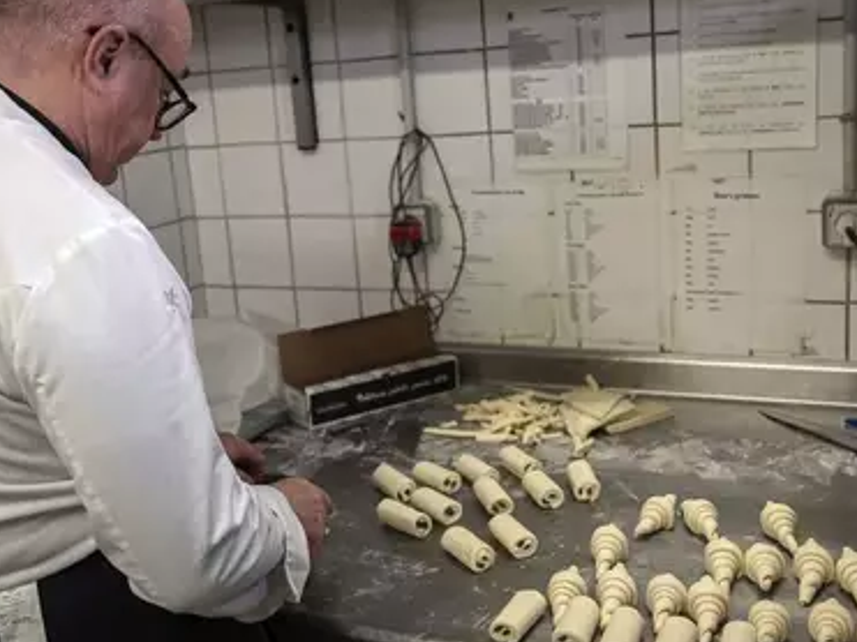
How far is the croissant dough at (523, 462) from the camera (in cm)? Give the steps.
Opposite edges: (505, 445), (541, 469)
Physical span ~ 6.2 cm
Span in pixels = sqrt((541 - 505)**2 + (469 - 445)**2) = 43 px
Focal length ~ 990 px
Depth = focal length * physical span / span in pixels = 990 * 6.2 / 43 = 142.7 cm
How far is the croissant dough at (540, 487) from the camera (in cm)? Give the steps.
Opposite edges: (525, 472), (560, 507)
Physical span ~ 6.5 cm
Span in pixels = sqrt((560 - 525)**2 + (507 - 472)**2) = 49 px
Depth = focal length * physical span / span in pixels = 990 * 6.5 / 49 = 131.3 cm
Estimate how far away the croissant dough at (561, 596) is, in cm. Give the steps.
Opposite edges: (577, 566), (553, 623)
Physical span ~ 6.8 cm
Span in pixels = sqrt((577 - 553)**2 + (623 - 566)**2) = 62 px
Depth = focal length * physical span / span in pixels = 990 * 6.8 / 62 = 108.6 cm
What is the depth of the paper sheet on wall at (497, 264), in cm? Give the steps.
Opposite edges: (499, 184), (499, 342)
Physical span ~ 28.6 cm
Span in pixels = 342 - 184 = 158 px
Depth = focal length * physical span / span in pixels = 990 * 28.6 / 158 = 179.2 cm
